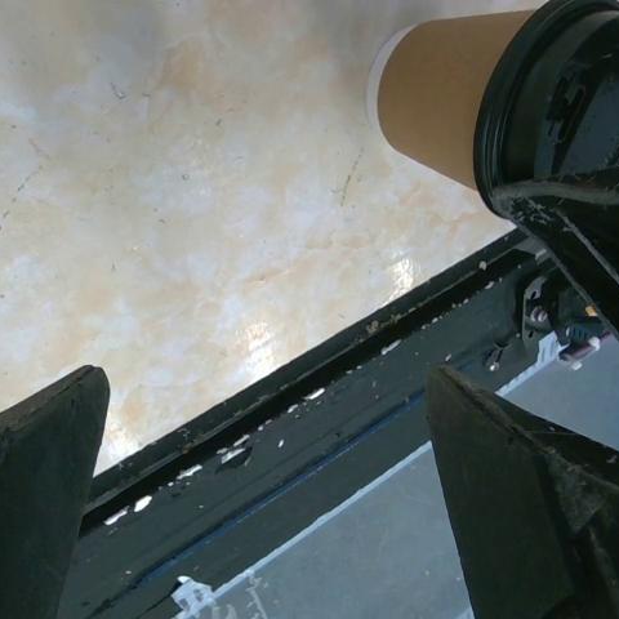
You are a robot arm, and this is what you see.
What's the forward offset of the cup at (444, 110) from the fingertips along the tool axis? 134 millimetres.
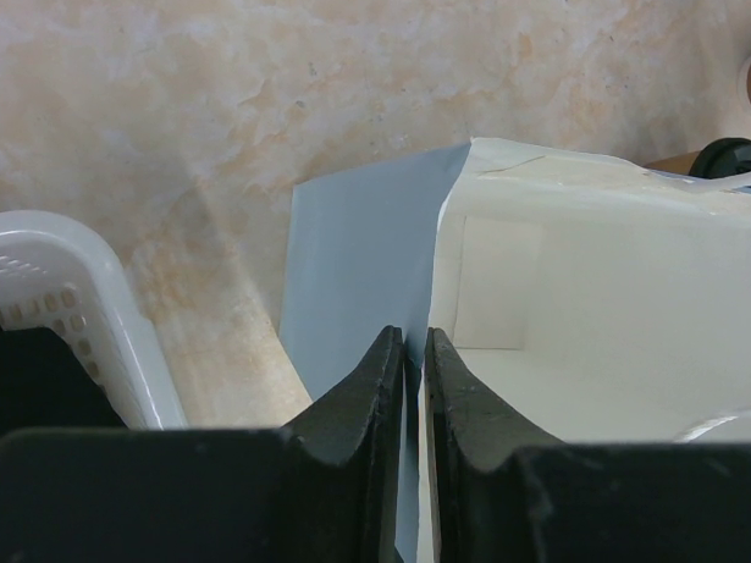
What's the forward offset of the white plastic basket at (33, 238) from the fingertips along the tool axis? 79 millimetres.
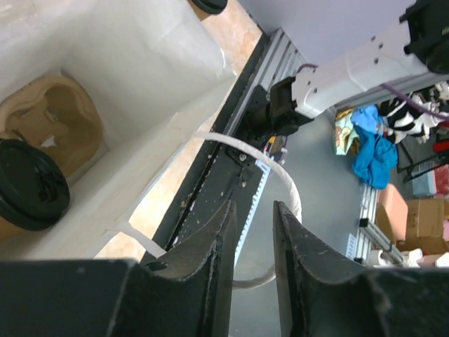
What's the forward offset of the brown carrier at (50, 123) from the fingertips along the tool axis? 191 millimetres.
